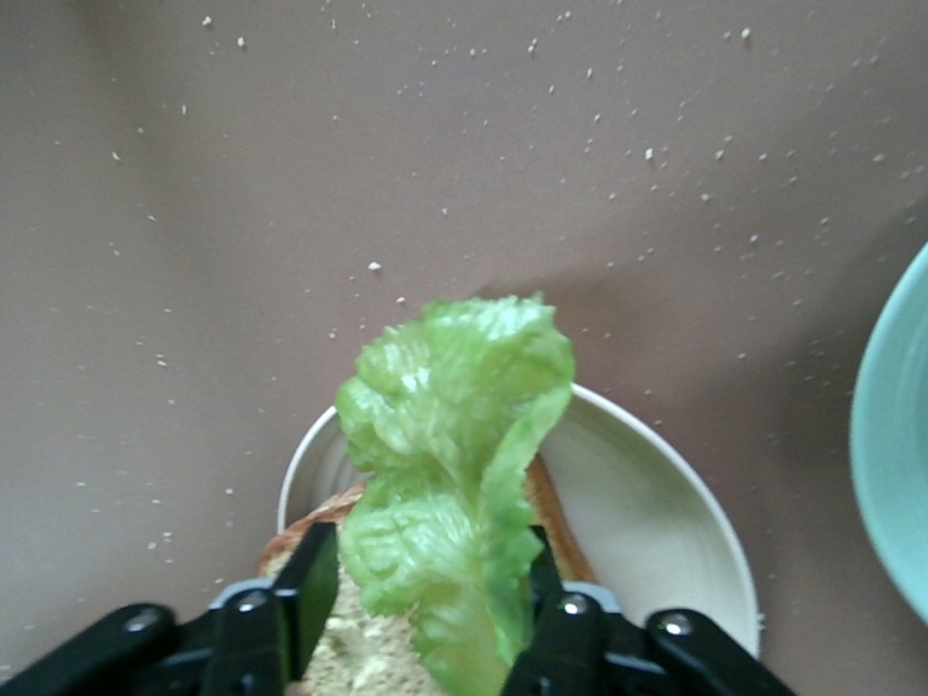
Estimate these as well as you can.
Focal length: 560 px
With respect to the fingers, the mint-green plate at 899,466 is located on the right.
The beige plate at 651,492 sits 9 centimeters from the gripper's fingertips.
From the fingertips, the distance to the ruffled green lettuce leaf at 450,466 comes to 3 centimeters.
